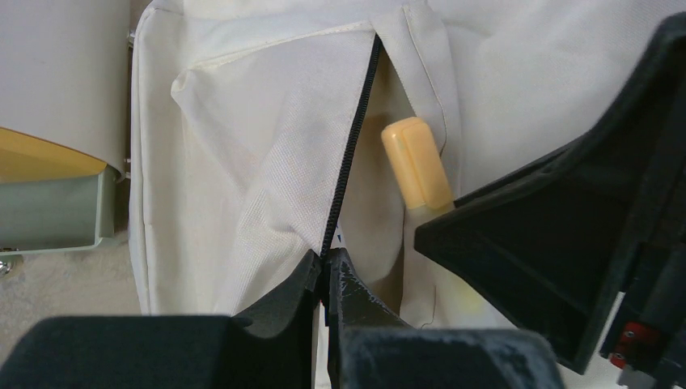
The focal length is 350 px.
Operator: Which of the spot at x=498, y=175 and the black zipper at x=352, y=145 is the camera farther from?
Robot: The spot at x=498, y=175.
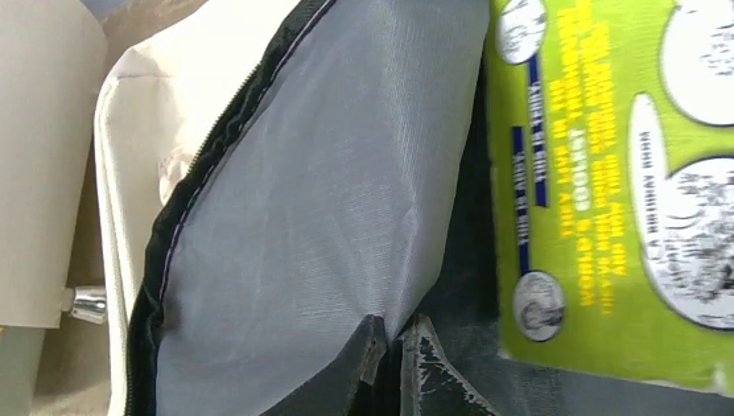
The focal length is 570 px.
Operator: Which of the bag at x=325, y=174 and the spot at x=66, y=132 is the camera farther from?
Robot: The spot at x=66, y=132.
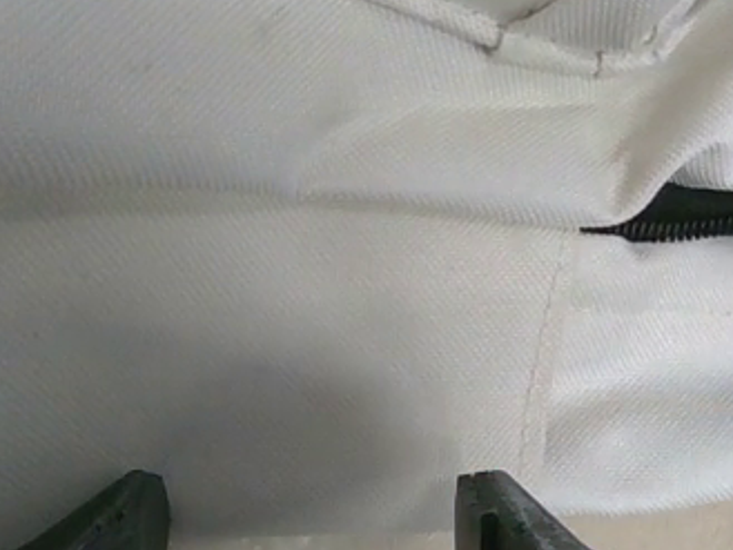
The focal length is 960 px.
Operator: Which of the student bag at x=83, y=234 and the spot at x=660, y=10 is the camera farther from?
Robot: The spot at x=660, y=10.
